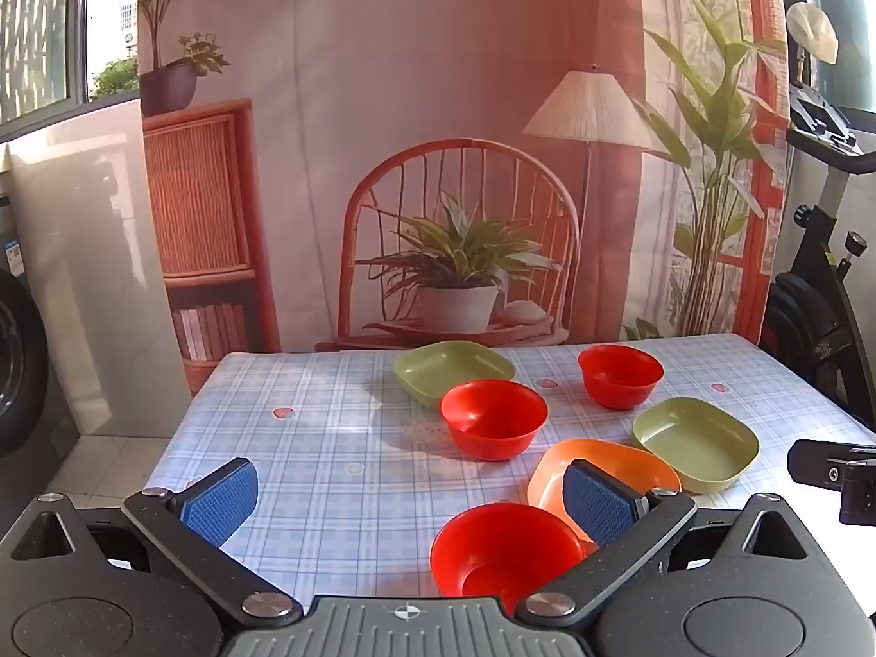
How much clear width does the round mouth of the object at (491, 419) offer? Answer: 10.4 centimeters
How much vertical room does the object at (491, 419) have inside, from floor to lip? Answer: 4.2 centimeters
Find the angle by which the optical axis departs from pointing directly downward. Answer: 66 deg
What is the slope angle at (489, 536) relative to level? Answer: 66 deg
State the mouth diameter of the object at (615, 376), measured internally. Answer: 10.6 centimeters
